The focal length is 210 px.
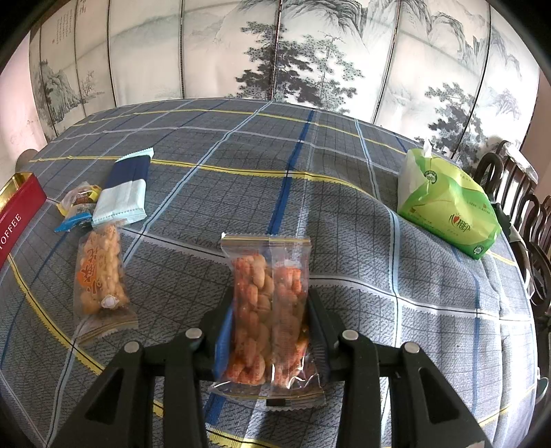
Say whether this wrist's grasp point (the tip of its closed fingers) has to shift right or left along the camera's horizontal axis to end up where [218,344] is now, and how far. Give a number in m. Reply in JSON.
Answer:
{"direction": "left", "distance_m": 0.021}

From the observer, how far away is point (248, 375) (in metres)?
0.090

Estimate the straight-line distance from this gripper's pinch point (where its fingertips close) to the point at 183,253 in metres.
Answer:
0.072

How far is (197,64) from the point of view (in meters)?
0.724

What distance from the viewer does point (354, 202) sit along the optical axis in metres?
0.181

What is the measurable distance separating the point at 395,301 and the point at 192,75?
1.180 metres

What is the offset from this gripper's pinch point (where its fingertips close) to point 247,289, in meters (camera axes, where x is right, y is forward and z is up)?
(-0.014, -0.019, 0.009)

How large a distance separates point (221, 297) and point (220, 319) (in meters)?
0.041

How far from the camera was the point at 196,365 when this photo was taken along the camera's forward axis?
0.062 m

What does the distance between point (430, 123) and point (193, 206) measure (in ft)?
3.696

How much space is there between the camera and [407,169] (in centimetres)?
19.4

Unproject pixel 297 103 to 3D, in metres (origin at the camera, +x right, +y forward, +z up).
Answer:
(0.115, 0.808, 0.609)

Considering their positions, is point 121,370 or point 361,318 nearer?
point 121,370

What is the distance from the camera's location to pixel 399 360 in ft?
0.200

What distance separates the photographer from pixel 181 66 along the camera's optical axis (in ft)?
2.401

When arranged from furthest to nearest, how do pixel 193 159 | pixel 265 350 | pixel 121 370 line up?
pixel 193 159, pixel 265 350, pixel 121 370

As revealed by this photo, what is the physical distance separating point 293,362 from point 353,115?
1.036 m

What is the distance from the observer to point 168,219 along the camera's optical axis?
0.545 feet

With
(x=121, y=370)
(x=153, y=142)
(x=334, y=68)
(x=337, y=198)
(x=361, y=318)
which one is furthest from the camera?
(x=334, y=68)

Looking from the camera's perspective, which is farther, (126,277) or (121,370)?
(126,277)

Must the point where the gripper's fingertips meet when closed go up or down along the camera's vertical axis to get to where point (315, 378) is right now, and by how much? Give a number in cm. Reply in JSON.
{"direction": "down", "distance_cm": 3.7}

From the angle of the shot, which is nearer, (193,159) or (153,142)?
(193,159)

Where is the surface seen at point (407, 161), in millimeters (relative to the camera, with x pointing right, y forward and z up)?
(160, 198, 91)

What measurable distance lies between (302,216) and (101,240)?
0.544 feet

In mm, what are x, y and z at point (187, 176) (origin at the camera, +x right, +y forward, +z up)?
(-90, 207, 66)

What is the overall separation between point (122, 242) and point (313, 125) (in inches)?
13.78

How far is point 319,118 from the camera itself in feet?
1.254
